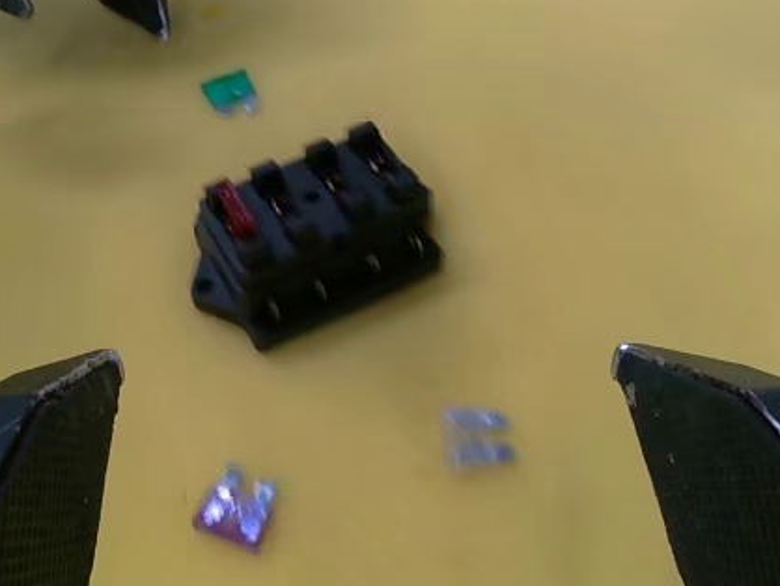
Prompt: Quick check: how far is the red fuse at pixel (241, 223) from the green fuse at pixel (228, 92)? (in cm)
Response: 9.8 cm

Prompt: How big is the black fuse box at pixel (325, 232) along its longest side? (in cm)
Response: 7.5 cm

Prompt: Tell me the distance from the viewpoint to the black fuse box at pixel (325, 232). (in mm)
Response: 204 mm

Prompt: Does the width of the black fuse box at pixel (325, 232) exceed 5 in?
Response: no

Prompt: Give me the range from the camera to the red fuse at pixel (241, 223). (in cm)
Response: 20.2 cm

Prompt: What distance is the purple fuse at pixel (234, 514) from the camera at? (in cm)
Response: 18.7 cm

